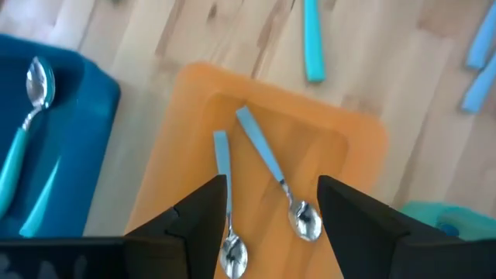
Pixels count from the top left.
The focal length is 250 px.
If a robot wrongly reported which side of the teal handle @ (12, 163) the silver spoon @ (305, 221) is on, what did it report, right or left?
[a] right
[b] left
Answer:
[b]
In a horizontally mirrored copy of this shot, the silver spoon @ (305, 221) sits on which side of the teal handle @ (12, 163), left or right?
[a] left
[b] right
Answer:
[a]
